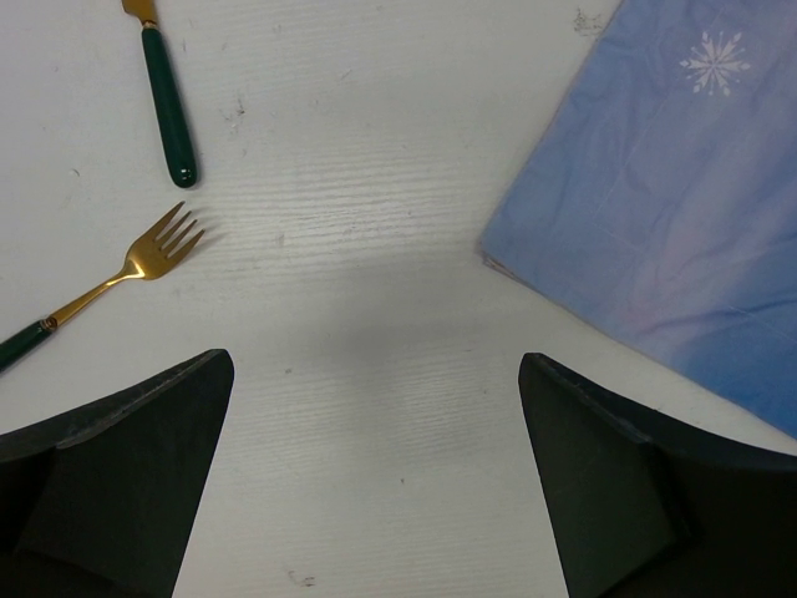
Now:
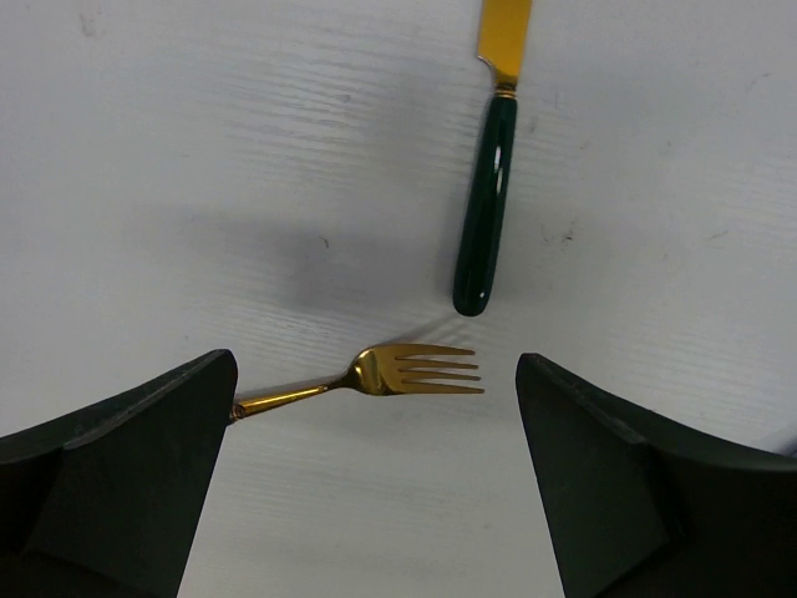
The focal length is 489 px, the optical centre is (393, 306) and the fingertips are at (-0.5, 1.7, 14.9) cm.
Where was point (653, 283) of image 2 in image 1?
[317, 123]
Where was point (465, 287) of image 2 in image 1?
[176, 170]
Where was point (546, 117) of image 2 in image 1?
[189, 37]
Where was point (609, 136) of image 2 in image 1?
[237, 34]
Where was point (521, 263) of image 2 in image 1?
[216, 141]
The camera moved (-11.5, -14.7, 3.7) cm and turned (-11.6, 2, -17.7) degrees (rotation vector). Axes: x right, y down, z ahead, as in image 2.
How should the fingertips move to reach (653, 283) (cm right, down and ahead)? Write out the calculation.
Same point in image 1: (317, 123)
Lens distortion: small
Without the rotation = (317, 123) rotated by (11.6, -2, 17.7) degrees = (373, -20)
Disparity in y = -20 - 283 = -303 px
Pixels from centre = -20 - 306 = -326 px
Depth = (focal length * move down - pixels from centre * move ahead) / disparity = (489 * (-14.7) - (-326) * 3.7) / (-303) = (-7188.3 - (-1206.2)) / (-303) = -5982.1 / (-303) = 19.7 cm
Right of the camera = (x - centre x) * depth / focal length = (653 - 393) * 19.7 / 489 = 10.5 cm
Down from the camera = (y - centre y) * depth / focal length = (283 - 306) * 19.7 / 489 = -0.9 cm
From the fingertips = (right, down, depth) - fingertips = (10.5, -0.9, 19.7) - (-0.5, 1.7, 14.9) = (11.0, -2.6, 4.8) cm
Between the fingers? no
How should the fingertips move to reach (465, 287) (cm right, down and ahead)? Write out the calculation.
Same point in image 1: (176, 170)
Lens distortion: small
Without the rotation = (176, 170) rotated by (11.6, -2, 17.7) degrees = (207, -18)
Disparity in y = -18 - 287 = -305 px
Pixels from centre = -18 - 306 = -324 px
Depth = (focal length * move down - pixels from centre * move ahead) / disparity = (489 * (-14.7) - (-324) * 3.7) / (-305) = (-7188.3 - (-1198.8)) / (-305) = -5989.5 / (-305) = 19.6 cm
Right of the camera = (x - centre x) * depth / focal length = (465 - 393) * 19.6 / 489 = 2.9 cm
Down from the camera = (y - centre y) * depth / focal length = (287 - 306) * 19.6 / 489 = -0.8 cm
From the fingertips = (right, down, depth) - fingertips = (2.9, -0.8, 19.6) - (-0.5, 1.7, 14.9) = (3.4, -2.5, 4.7) cm
Between the fingers? no
